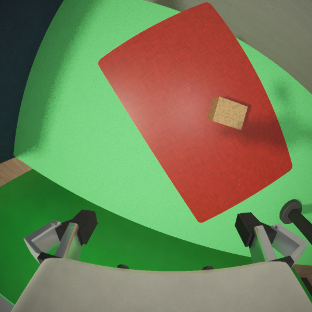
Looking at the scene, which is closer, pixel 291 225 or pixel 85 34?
pixel 85 34

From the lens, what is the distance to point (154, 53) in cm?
37.1

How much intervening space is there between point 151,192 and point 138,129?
0.563 ft

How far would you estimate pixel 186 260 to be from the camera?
577 mm

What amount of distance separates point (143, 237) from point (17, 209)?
47.6 centimetres

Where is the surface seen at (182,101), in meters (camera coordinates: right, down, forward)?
(0.061, -0.128, 0.397)

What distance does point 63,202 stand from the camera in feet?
1.950

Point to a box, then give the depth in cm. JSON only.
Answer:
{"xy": [227, 113], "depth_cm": 33.4}

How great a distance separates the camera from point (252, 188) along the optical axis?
0.439m

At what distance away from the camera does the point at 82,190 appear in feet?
1.598

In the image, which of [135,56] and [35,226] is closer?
[135,56]

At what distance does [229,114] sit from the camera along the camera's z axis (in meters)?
0.334

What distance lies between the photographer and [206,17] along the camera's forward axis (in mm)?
330

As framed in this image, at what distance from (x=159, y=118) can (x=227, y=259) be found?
67.8cm

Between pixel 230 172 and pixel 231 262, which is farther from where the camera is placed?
pixel 231 262

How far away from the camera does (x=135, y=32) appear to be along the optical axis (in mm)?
359

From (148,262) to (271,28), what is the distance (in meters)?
1.064

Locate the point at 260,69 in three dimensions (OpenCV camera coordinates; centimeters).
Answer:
(26.5, -22.3, 35.3)
